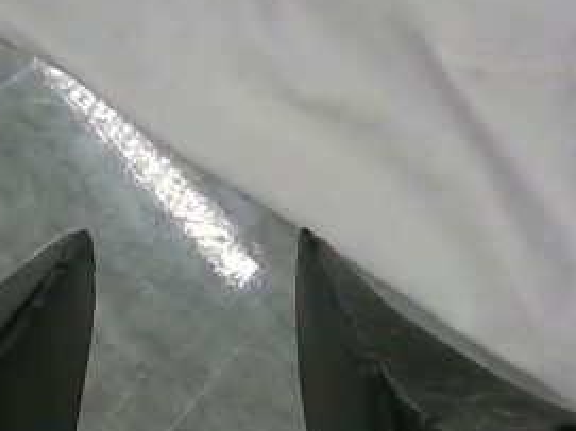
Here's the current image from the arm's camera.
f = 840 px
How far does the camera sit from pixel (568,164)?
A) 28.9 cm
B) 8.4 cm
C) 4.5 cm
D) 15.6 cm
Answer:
A
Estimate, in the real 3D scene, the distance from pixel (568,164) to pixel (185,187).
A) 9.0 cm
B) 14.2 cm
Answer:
B
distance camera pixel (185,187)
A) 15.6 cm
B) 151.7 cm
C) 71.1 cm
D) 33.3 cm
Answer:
D
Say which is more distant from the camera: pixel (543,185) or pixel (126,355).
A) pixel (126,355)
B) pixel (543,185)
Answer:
A
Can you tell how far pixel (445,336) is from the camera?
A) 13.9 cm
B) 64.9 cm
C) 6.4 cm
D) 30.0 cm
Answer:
D
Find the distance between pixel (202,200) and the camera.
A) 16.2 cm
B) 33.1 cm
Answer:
B
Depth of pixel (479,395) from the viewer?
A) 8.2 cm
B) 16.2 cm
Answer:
A
